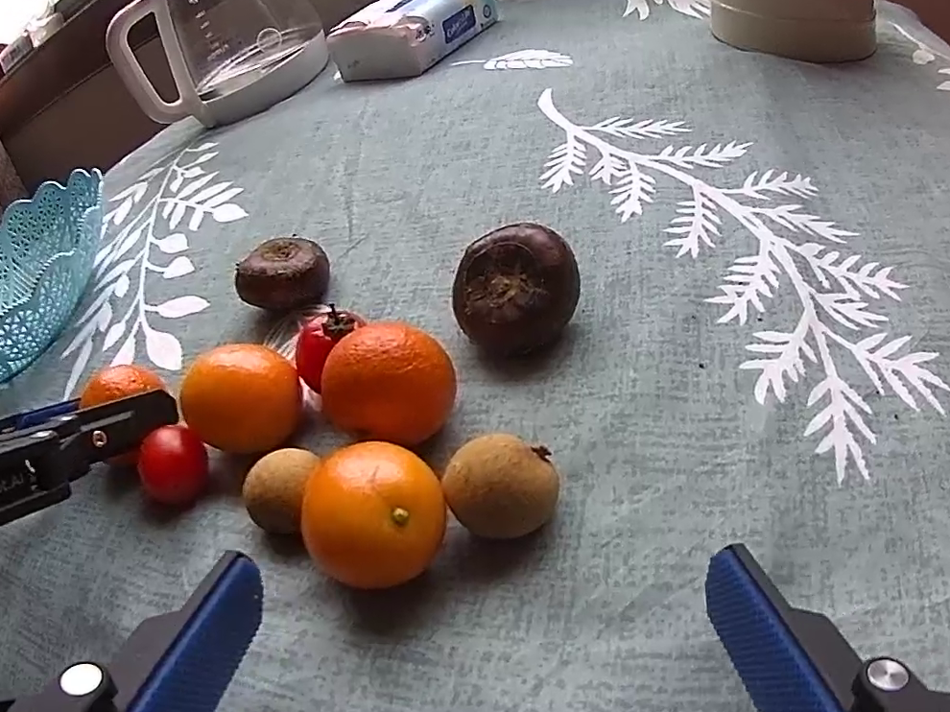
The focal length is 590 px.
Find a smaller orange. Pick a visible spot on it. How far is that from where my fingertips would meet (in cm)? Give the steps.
Where the fingertips would meet: at (489, 551), depth ≈ 12.9 cm
Smaller orange: at (374, 510), depth ≈ 13.0 cm
Ahead = object depth - fingertip depth = 13.0 - 12.9 = 0.1 cm
Right of the fingertips ≈ -2.6 cm
Down from the fingertips ≈ -0.9 cm
Total distance = √(ahead² + right² + down²) = √(0.1² + (-2.6)² + (-0.9)²) = 2.8 cm
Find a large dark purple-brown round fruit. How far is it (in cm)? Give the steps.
Pixel: (518, 276)
Edge pixels: (516, 224), (516, 354)
Size in the image = 354 - 224 = 130 px
Actual size ≈ 4.3 cm
Distance = focal length · actual size / size in the image = 590 · 4.3 / 130 = 19.5 cm
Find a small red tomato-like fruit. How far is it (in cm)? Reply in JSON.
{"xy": [172, 459], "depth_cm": 17.9}
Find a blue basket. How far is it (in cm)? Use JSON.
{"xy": [17, 272], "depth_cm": 36.5}
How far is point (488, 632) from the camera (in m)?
0.13
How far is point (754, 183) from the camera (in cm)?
21.8
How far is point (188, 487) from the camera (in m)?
0.18
